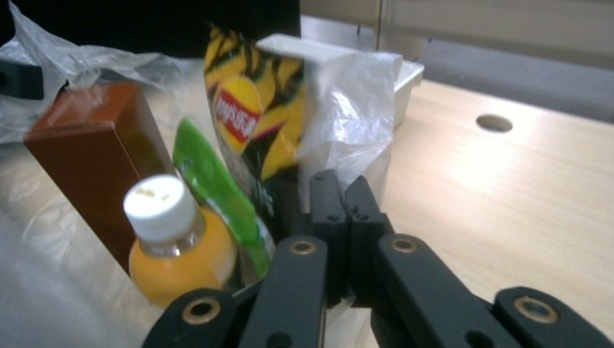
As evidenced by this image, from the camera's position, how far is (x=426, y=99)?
1.758 ft

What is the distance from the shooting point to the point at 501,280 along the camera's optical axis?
11.23 inches

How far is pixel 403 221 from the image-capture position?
343 mm

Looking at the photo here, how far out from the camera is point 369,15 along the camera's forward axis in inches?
69.38

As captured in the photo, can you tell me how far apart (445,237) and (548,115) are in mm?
315

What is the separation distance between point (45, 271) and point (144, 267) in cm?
24.4

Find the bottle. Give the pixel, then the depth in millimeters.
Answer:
(174, 239), 154 millimeters

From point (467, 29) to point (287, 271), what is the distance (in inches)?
70.65

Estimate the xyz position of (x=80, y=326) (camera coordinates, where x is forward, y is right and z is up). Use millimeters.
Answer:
(272, -197, -133)

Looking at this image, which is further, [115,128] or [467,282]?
[467,282]

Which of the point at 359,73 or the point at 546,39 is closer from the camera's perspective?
the point at 359,73

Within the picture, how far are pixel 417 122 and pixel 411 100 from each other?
6.8 centimetres

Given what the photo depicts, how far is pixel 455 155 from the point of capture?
0.42m

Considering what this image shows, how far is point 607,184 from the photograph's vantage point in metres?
0.37

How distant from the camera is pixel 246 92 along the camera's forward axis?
196mm

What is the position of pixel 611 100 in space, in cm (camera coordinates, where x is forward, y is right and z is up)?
(172.5, 168.1, 40.4)

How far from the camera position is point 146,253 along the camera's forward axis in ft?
0.52

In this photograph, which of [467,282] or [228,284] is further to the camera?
[467,282]
